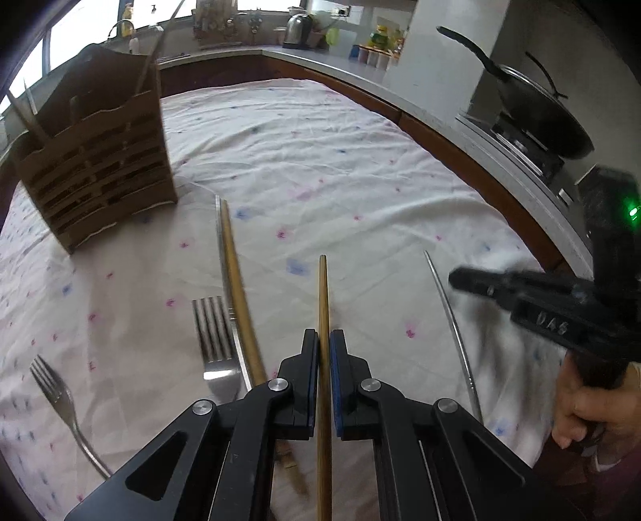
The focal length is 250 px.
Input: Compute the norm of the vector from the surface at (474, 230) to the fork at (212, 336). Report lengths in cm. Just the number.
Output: 29.3
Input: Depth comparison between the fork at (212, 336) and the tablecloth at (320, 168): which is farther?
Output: tablecloth
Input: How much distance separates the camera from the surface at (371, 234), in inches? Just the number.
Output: 8.5
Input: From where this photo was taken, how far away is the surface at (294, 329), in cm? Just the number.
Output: 15.7
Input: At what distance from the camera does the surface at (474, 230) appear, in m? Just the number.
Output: 0.256
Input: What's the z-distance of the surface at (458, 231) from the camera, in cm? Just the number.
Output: 24.7
